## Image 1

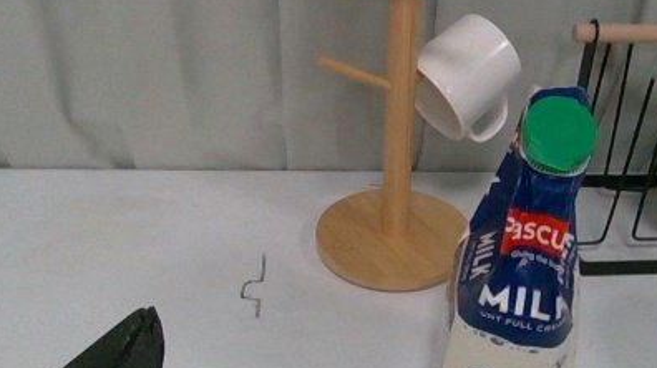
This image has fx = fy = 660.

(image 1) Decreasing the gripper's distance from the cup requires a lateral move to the right.
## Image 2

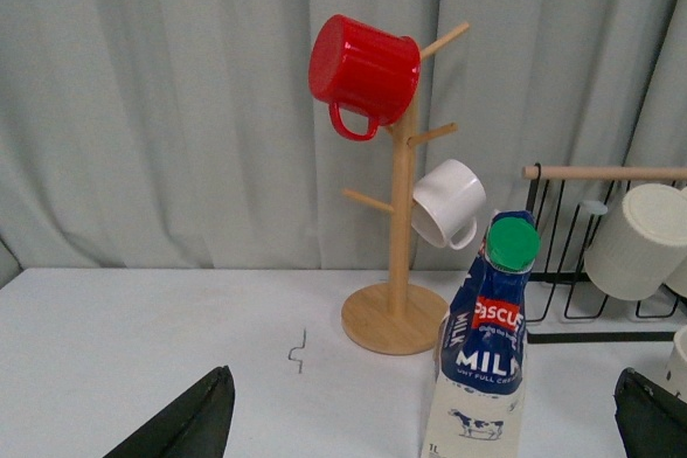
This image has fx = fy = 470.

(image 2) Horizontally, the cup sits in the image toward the right.
